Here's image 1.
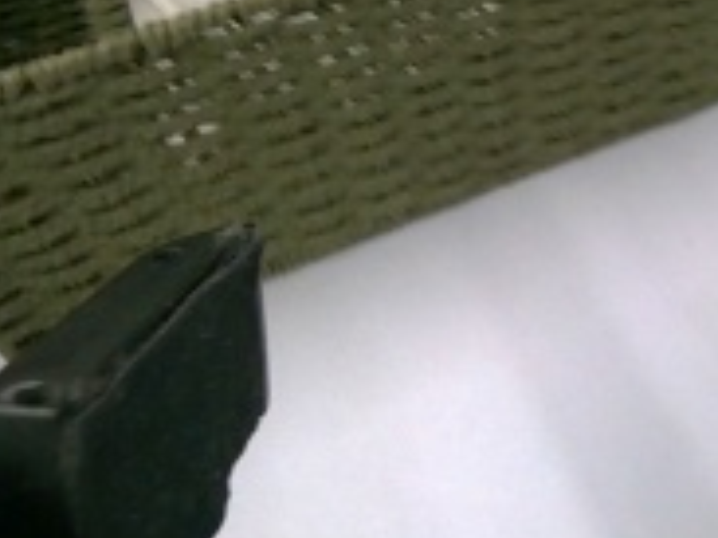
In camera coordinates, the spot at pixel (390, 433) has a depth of 28.9 centimetres.
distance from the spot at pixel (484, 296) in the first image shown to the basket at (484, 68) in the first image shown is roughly 8.2 centimetres
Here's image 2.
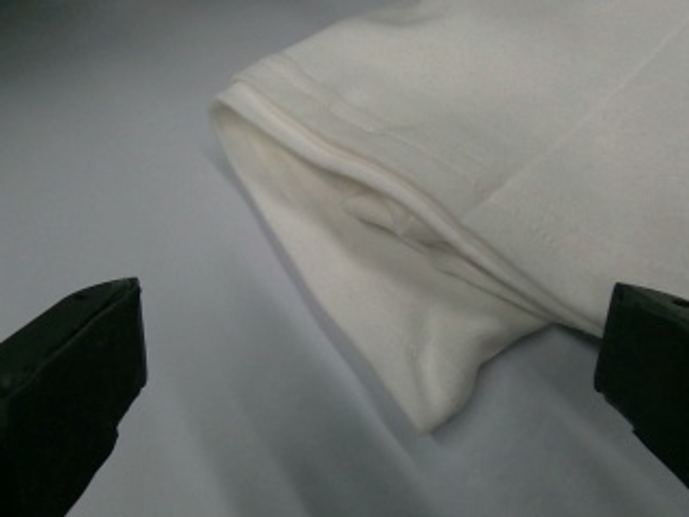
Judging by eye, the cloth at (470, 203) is 11.2 centimetres from the camera.
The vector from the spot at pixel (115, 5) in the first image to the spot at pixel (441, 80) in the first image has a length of 22.5 centimetres.
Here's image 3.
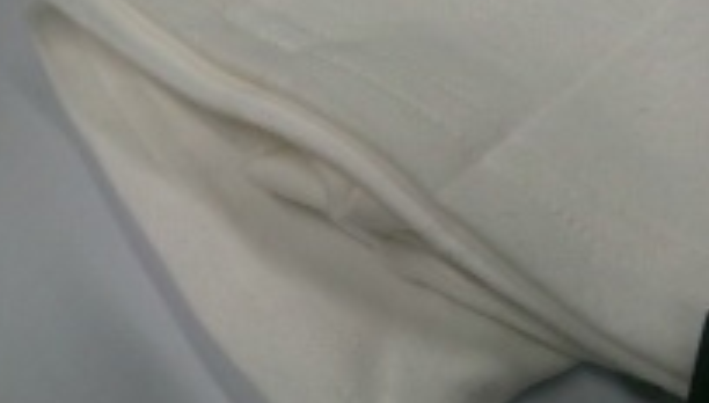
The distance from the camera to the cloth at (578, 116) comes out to 12.0 centimetres.
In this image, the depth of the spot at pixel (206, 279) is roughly 13.0 centimetres.
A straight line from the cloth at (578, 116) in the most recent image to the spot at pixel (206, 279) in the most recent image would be 6.5 centimetres long.
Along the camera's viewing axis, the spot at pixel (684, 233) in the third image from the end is 30.4 centimetres out.
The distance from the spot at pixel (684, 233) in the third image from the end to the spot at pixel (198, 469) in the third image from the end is 26.0 centimetres.
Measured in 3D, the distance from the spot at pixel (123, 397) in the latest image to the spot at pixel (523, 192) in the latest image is 7.3 centimetres.
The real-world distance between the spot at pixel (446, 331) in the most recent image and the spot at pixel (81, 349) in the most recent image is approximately 6.4 centimetres.
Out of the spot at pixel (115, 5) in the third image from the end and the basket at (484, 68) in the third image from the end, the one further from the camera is the spot at pixel (115, 5) in the third image from the end.
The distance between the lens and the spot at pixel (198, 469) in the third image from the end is 8.5 centimetres.
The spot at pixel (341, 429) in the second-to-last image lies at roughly 11.9 centimetres from the camera.
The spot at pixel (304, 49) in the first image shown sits 25.5 centimetres from the camera.
